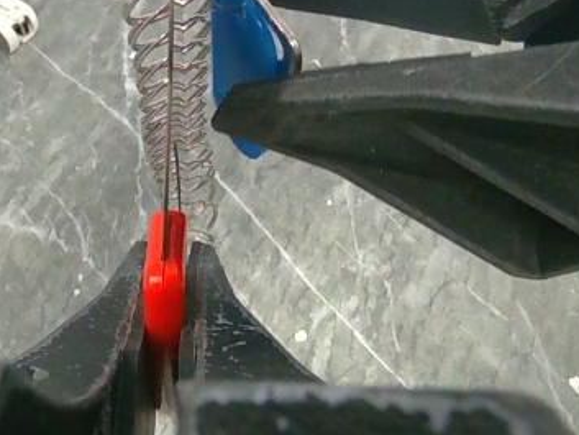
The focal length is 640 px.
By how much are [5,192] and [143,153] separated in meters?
0.10

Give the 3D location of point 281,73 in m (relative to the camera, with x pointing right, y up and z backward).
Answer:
(-0.002, 0.028, -0.126)

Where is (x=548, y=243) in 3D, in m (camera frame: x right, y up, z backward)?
(0.053, -0.005, -0.141)

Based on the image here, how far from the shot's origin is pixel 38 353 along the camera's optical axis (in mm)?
81

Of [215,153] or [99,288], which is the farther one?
[215,153]

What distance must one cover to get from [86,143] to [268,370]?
41.7 centimetres

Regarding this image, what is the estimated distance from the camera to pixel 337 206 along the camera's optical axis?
44.8 centimetres

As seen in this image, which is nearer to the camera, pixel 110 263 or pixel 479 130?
pixel 479 130

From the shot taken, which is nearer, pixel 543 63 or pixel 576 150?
pixel 543 63

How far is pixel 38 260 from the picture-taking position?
41.4 cm

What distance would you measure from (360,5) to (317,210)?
29.5 centimetres

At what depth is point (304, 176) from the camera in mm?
459

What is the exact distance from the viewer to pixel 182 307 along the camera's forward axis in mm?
102

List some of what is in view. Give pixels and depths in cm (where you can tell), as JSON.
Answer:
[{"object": "red strip", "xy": [164, 271]}, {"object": "blue-headed key", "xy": [248, 61], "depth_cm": 12.7}]

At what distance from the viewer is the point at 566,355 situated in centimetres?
40.5

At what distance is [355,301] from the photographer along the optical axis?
41.4 cm

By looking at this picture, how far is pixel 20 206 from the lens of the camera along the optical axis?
0.43 metres

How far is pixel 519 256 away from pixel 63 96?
0.42 m
